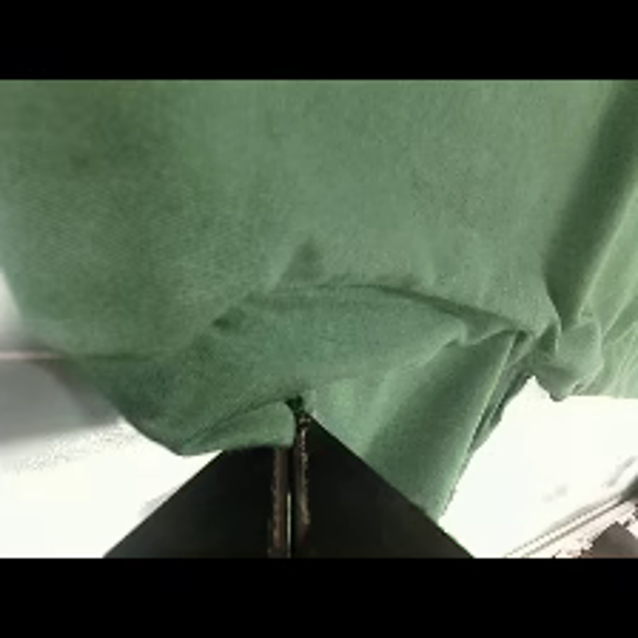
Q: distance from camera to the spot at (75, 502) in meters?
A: 0.153 metres
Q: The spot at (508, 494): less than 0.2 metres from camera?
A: no
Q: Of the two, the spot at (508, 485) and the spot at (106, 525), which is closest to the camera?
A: the spot at (106, 525)
